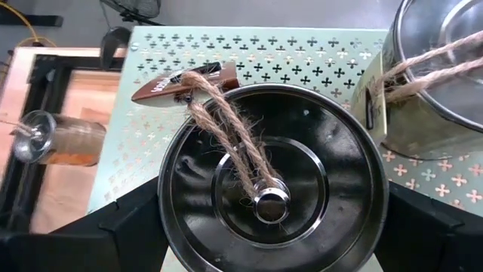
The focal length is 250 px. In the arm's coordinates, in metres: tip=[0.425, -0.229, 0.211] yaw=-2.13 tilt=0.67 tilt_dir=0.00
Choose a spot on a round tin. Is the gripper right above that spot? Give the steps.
Round tin: at (272, 188)
Going straight down, the gripper lands at: (273, 179)
Offset right in the picture ~ 0.008 m
Offset up in the picture ~ -0.003 m
Picture right, in the arm's axes = (cos(yaw), sin(yaw)) = (cos(-2.13), sin(-2.13)) = (-0.531, -0.848)
Picture up, in the arm's axes = (-sin(yaw), cos(yaw)) = (0.848, -0.531)
Move = offset right * picture right + offset up * picture up = 0.008 * (-0.531, -0.848) + (-0.003) * (0.848, -0.531) = (-0.007, -0.005) m
Target = tip + move = (0.425, -0.229) + (-0.007, -0.005) = (0.418, -0.234) m
Distance to move = sqrt((-0.007)**2 + (-0.005)**2) = 0.009 m
Lined up (within 0.02 m)? 0.009 < 0.02, so yes
